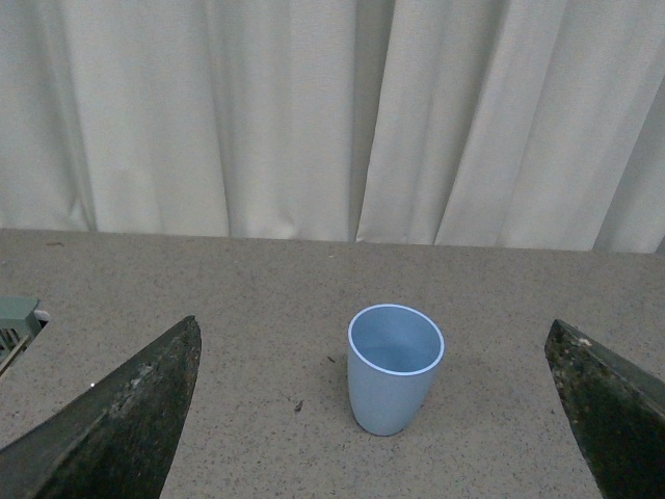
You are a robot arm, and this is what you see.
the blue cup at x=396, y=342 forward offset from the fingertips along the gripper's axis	22.2 cm.
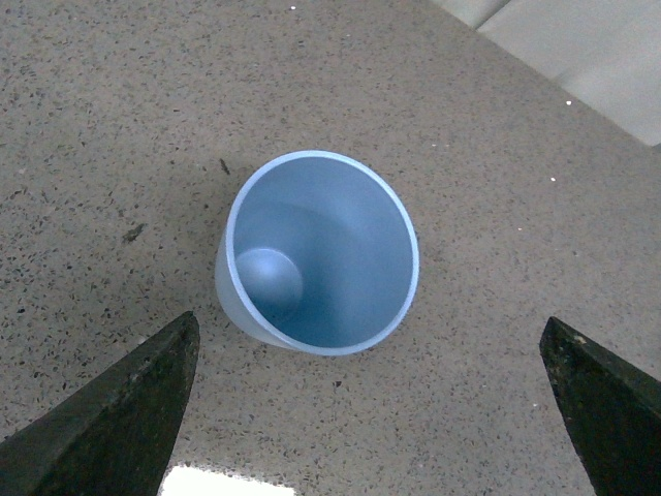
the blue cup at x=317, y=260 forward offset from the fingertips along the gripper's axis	12.6 cm.
